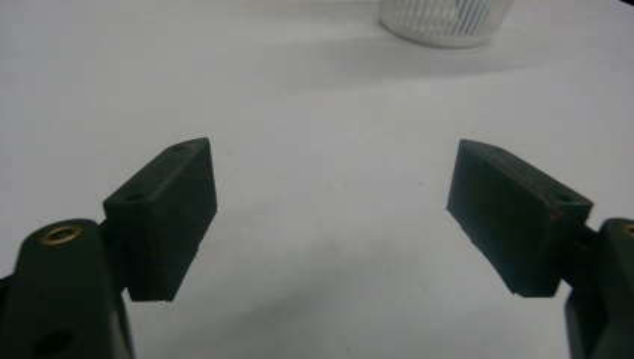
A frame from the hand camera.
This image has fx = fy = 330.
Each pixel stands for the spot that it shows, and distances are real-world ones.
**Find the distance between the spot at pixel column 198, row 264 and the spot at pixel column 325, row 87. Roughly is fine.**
Approximately 16 cm

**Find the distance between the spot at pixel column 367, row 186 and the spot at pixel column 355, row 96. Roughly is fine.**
Approximately 9 cm

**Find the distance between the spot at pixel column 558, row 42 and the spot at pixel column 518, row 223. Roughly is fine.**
Approximately 40 cm

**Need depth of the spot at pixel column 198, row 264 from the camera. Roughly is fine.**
Approximately 13 cm

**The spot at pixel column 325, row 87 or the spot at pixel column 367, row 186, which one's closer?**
The spot at pixel column 367, row 186

